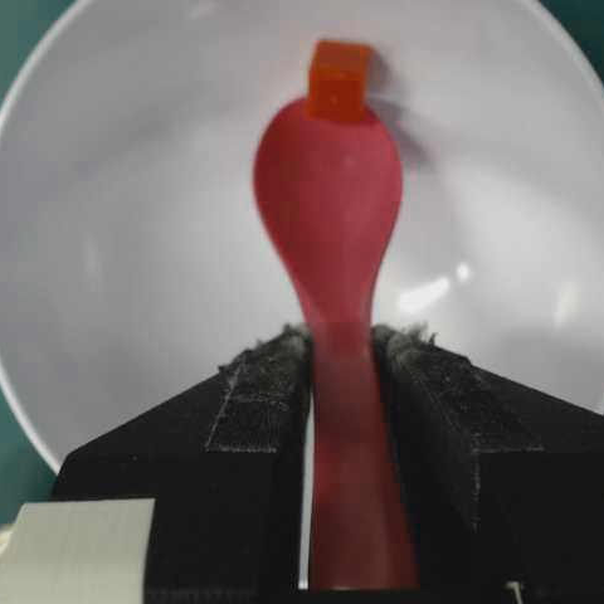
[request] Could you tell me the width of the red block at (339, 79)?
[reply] 0.6 inches
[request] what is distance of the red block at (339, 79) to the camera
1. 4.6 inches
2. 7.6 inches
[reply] 2.
